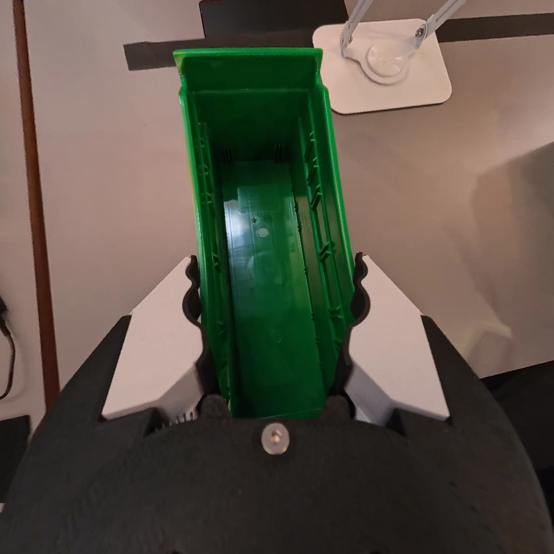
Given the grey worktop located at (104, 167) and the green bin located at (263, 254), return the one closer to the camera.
The green bin
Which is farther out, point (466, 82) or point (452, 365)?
Point (466, 82)
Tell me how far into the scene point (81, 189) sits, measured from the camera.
~33.9 centimeters
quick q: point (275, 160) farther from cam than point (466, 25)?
No
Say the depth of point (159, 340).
~7.6 centimeters
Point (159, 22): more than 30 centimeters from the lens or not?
Yes
